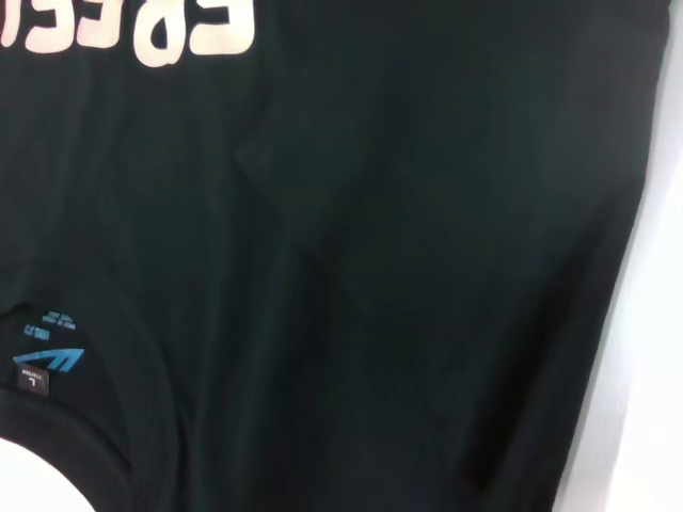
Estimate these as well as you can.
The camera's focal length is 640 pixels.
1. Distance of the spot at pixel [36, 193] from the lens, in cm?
32.9
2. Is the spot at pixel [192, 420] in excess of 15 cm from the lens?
Yes
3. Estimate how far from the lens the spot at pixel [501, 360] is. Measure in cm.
20.9
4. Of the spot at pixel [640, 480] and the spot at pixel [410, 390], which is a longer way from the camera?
spot at pixel [410, 390]
